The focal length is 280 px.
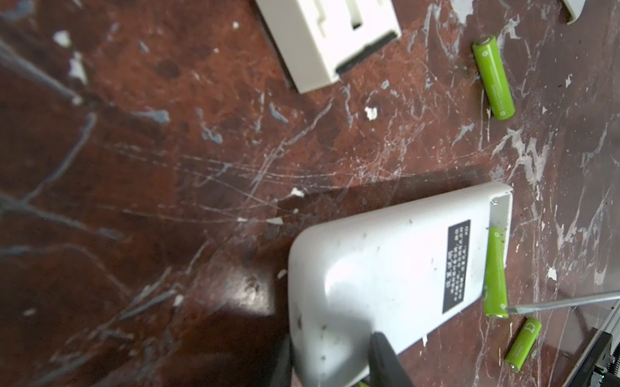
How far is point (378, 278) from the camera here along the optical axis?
0.09m

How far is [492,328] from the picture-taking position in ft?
0.61

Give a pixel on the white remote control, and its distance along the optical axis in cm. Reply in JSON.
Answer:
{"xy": [385, 278], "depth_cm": 9.1}

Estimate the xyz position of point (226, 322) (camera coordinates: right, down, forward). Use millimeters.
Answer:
(-25, 37, 87)

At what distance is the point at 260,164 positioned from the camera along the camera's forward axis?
8.7 cm

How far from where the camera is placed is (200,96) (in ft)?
0.25

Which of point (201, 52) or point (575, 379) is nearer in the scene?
point (201, 52)

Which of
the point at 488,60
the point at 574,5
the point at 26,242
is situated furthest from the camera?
the point at 574,5

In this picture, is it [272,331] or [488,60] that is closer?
[272,331]

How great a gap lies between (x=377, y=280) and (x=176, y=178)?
0.07m

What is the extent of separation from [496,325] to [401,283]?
0.15 metres

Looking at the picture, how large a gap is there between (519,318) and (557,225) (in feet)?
0.29

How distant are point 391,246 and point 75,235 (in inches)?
3.27

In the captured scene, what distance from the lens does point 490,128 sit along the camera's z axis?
0.15 metres

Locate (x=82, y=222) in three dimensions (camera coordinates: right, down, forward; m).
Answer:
(-0.051, 0.006, 0.067)

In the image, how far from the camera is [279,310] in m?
0.10

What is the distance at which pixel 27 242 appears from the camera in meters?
0.06

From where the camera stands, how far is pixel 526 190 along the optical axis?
191 mm
